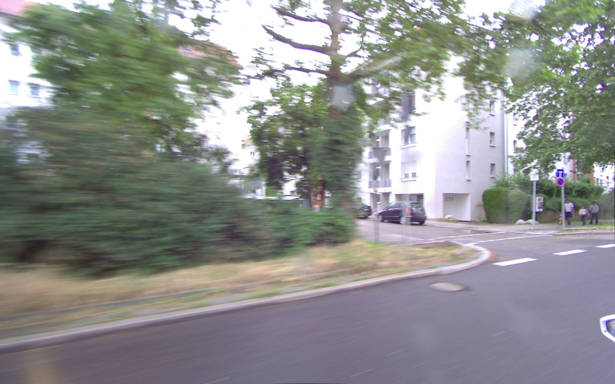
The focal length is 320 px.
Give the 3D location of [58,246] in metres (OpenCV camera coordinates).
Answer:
(-3.23, 0.65, 4.05)

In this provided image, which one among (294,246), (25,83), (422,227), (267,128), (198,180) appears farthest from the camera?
(422,227)

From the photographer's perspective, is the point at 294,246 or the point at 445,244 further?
the point at 445,244

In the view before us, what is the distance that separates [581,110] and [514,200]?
750cm

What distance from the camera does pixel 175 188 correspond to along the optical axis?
4.90 metres

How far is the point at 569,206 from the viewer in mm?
22260

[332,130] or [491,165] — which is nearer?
[332,130]

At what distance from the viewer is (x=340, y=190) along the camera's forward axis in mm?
7148

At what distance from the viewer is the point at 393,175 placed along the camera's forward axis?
27.2 m

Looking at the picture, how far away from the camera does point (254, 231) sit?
18.8 feet

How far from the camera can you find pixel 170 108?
523 cm

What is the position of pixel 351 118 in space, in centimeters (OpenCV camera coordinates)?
(94, -164, 711)

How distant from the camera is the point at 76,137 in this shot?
4334 mm

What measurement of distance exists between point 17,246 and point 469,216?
27.9m

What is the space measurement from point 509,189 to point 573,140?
618 cm

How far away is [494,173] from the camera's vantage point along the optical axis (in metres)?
28.1

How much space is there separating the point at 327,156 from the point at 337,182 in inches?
25.3

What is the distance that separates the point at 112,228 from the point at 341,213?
4.34 m

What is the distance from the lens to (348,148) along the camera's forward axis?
7110 millimetres

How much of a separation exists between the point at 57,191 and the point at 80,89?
1.75m

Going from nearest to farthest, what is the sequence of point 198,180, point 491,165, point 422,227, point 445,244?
point 198,180
point 445,244
point 422,227
point 491,165

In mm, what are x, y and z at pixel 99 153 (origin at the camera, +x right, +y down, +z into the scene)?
(-2932, -554, 4396)

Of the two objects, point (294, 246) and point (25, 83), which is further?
point (294, 246)
